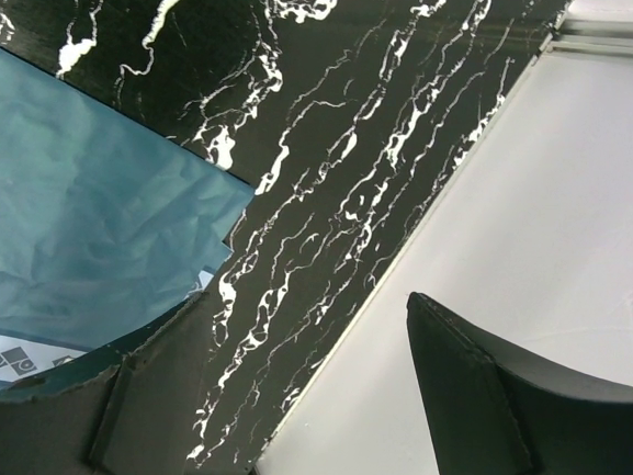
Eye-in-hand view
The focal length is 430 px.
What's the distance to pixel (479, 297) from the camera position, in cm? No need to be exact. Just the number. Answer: 50
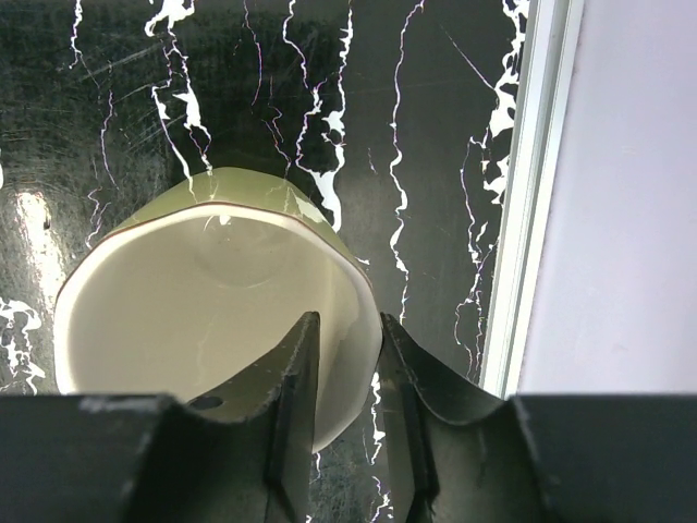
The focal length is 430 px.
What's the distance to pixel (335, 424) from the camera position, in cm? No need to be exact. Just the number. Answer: 13
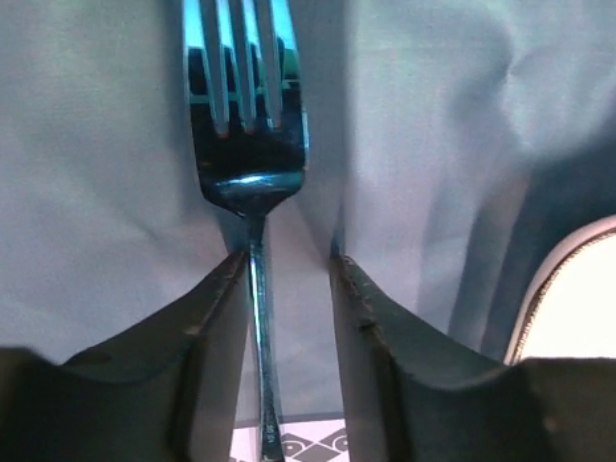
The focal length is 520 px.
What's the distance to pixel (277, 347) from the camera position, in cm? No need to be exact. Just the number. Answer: 18
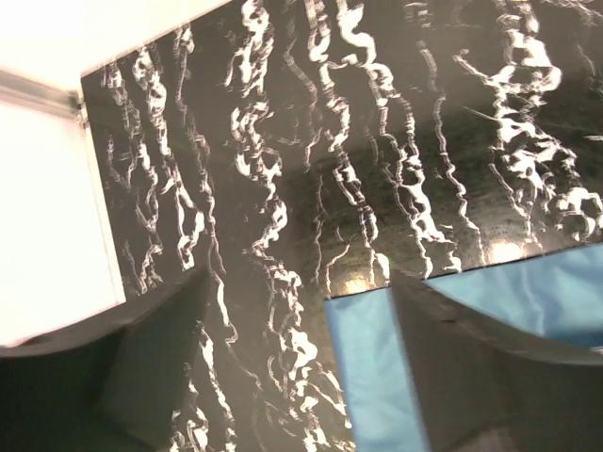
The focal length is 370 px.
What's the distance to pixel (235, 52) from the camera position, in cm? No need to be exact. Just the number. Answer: 43
